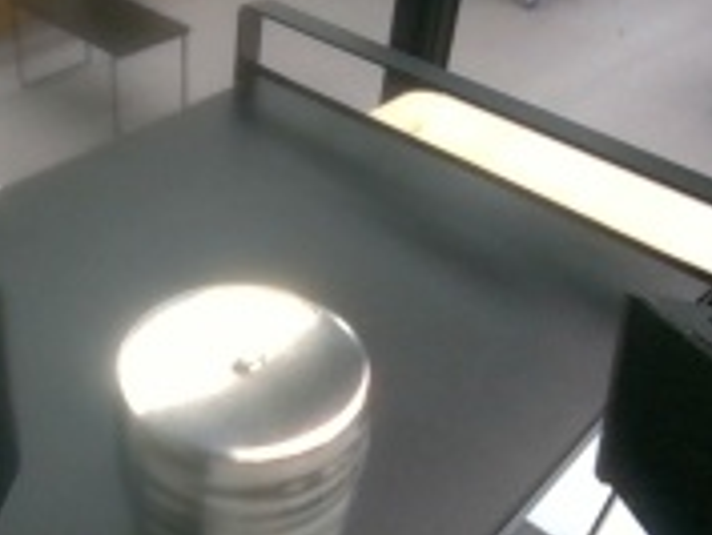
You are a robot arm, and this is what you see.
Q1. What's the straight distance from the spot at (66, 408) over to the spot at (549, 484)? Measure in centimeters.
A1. About 12.8 centimeters.

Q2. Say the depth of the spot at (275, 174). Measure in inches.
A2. About 12.7 inches.

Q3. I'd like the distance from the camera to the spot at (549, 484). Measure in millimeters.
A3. About 233 millimeters.

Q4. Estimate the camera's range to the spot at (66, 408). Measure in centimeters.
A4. About 22.2 centimeters.

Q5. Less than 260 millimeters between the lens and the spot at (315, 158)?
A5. No.

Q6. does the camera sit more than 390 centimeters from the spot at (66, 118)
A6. No.

